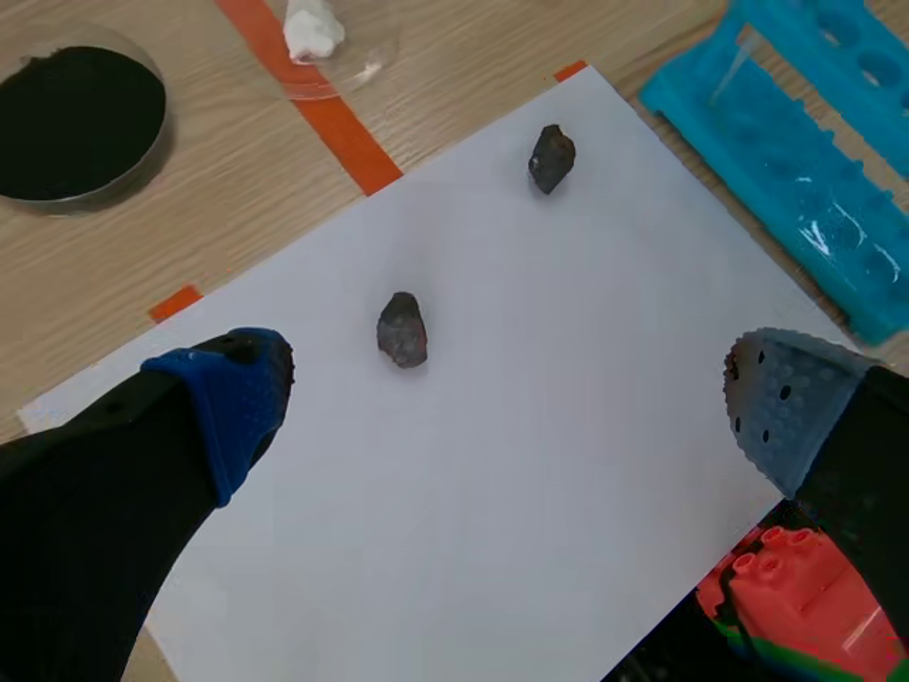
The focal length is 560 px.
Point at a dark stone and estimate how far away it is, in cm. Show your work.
Pixel: (399, 333)
Opposite edges: (401, 293), (401, 367)
Size in pixels = 367 - 293 = 74 px
Actual size: about 2.9 cm
Depth = focal length * actual size / size in pixels = 560 * 2.9 / 74 = 21.9 cm
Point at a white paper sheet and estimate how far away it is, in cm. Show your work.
Pixel: (493, 512)
Opposite edges: (158, 637), (772, 261)
Size in pixels = sqrt((772 - 158)^2 + (637 - 261)^2) = 720 px
Actual size: about 29.4 cm
Depth = focal length * actual size / size in pixels = 560 * 29.4 / 720 = 22.9 cm
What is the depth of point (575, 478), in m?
0.22
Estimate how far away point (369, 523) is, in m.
0.21
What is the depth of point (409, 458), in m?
0.22
